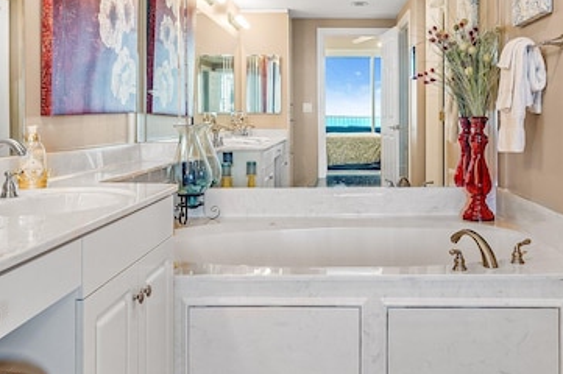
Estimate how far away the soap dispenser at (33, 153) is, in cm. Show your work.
Edges: (33, 124), (33, 189)
Physical size ≈ 22.0 cm
Size in the image = 189 - 124 = 65 px
Focal length ≈ 570 px
Distance from the camera = focal length × physical size / size in the image = 570 × 22.0 / 65 = 192.9 cm
